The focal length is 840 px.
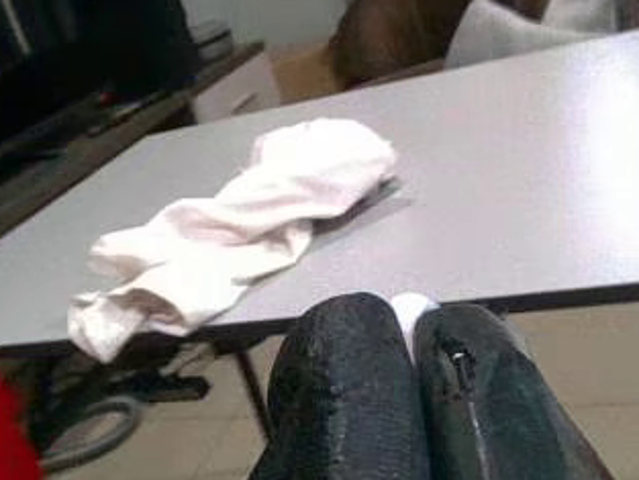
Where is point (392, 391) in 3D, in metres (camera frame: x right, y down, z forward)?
(0.007, 0.014, 0.073)

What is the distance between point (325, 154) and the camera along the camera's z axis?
2.587 feet

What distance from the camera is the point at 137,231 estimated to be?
76.0 centimetres

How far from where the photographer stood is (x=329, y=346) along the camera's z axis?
0.264ft

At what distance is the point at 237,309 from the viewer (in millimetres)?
679

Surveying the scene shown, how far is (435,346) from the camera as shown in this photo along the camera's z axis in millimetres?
81

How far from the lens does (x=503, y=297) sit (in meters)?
0.571

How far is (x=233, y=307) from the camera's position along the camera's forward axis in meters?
0.681

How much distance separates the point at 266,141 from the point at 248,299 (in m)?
0.237

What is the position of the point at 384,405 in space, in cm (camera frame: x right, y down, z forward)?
(0.6, 1.4, 7.1)

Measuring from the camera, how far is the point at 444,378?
2.96 inches

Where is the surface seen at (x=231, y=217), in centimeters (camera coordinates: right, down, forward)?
(-7.9, -1.9, 75.2)

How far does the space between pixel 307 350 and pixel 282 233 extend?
67.7cm

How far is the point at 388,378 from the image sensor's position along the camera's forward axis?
0.075 metres
